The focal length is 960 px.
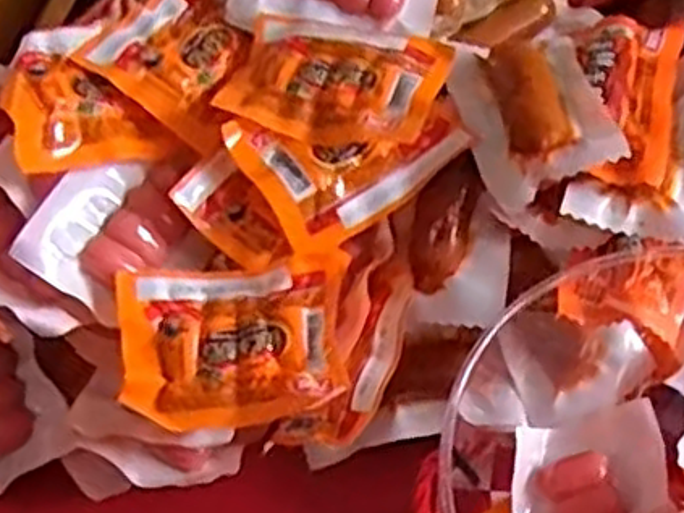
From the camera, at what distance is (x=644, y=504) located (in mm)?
364

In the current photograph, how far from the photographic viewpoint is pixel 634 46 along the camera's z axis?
17.25 inches

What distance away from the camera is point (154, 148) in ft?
1.419

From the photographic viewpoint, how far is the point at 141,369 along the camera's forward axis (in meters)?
0.394

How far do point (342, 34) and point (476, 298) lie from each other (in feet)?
0.446

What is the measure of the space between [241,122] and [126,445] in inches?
5.84

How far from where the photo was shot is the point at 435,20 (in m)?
0.474

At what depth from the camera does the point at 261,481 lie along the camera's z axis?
0.447 meters

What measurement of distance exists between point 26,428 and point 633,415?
27.1 centimetres

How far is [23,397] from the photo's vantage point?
0.444 meters

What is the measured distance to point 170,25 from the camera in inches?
17.96

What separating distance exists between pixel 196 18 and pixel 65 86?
8.3 centimetres

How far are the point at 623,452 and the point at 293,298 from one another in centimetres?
15.0

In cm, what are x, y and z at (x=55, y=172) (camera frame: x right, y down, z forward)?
(-11.7, -3.3, 40.5)

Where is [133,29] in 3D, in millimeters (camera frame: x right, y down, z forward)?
(-92, -100, 445)

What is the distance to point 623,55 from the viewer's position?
1.415 feet

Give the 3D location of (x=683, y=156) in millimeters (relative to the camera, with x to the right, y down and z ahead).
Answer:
(148, -43, 411)

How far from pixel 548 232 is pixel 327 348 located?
10.9 cm
